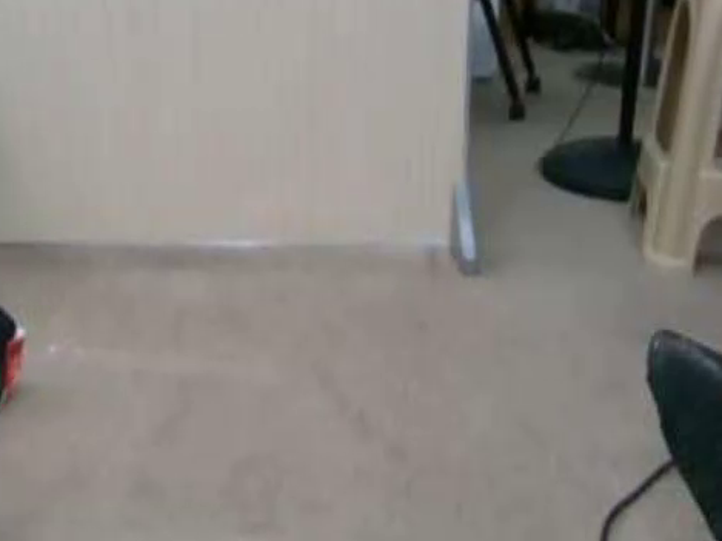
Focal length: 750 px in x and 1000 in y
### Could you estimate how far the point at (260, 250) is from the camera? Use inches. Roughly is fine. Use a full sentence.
The point at (260, 250) has a depth from the camera of 62 in.

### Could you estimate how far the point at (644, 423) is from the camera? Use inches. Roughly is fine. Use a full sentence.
The point at (644, 423) has a depth from the camera of 42 in.

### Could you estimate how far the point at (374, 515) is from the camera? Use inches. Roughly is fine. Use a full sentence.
The point at (374, 515) has a depth from the camera of 35 in.

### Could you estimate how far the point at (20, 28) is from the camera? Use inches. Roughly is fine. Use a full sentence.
The point at (20, 28) has a depth from the camera of 59 in.

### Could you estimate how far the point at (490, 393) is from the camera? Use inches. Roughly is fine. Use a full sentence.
The point at (490, 393) has a depth from the camera of 44 in.

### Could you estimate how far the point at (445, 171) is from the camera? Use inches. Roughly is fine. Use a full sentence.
The point at (445, 171) has a depth from the camera of 62 in.

